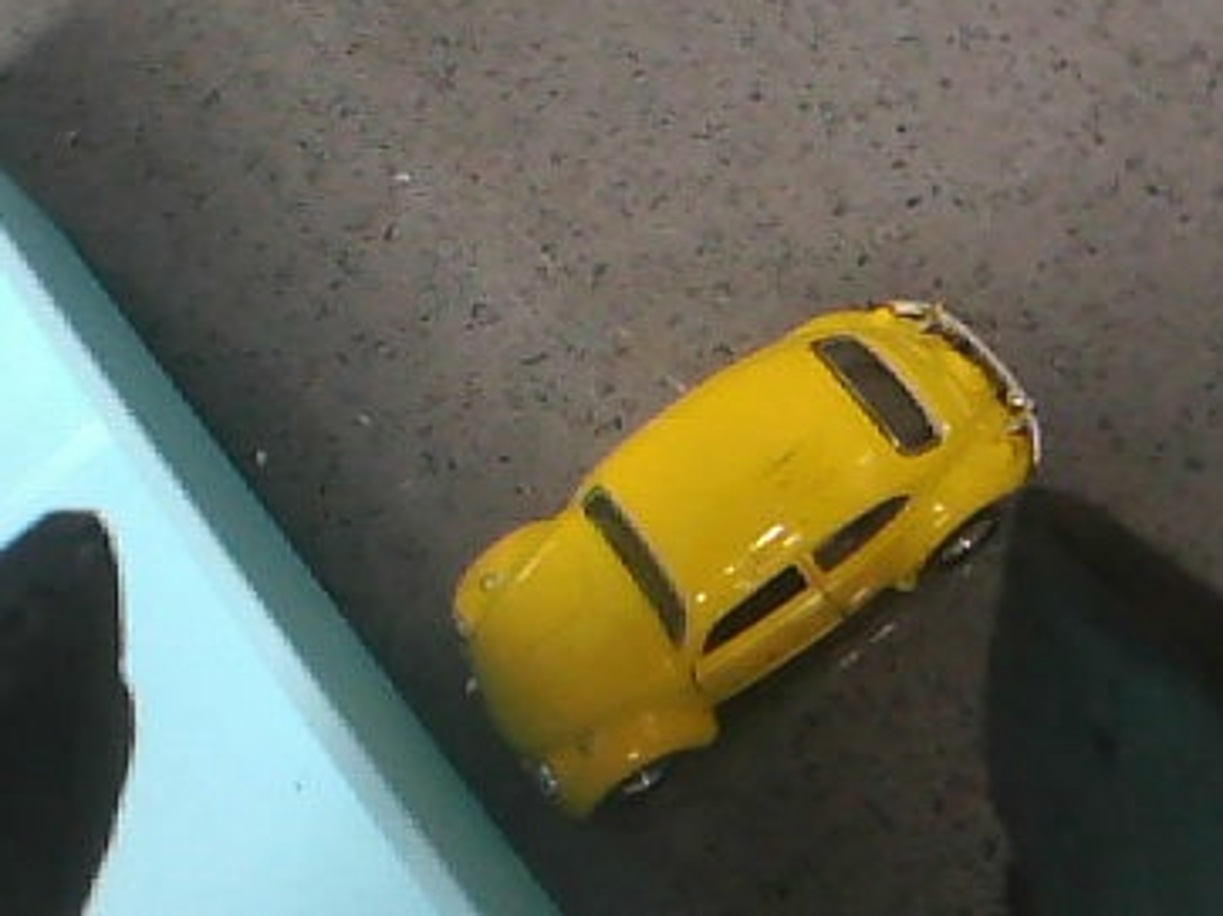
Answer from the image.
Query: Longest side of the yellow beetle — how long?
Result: 4.2 inches
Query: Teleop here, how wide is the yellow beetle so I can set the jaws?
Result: 1.8 inches
